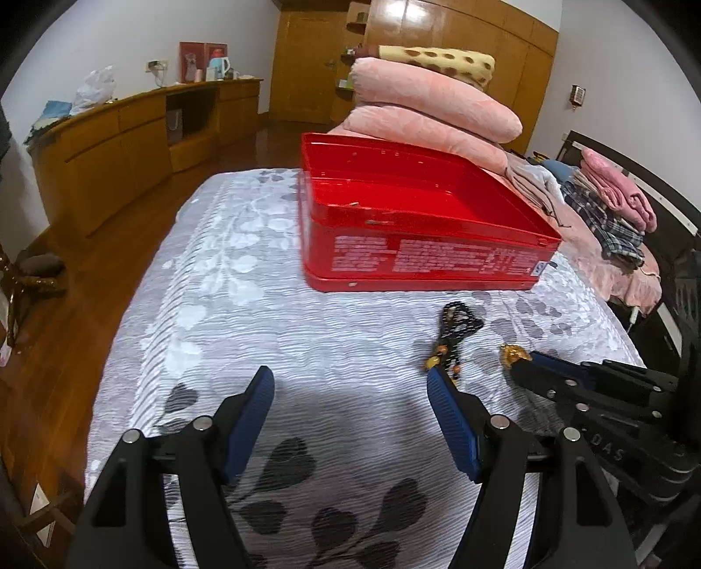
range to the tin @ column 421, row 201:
35.0 centimeters
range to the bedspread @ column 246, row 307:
17.2 centimeters
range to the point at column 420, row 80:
66.1 centimeters
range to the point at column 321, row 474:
10.8 centimeters
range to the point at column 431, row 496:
10.5 centimeters
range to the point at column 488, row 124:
72.0 centimeters
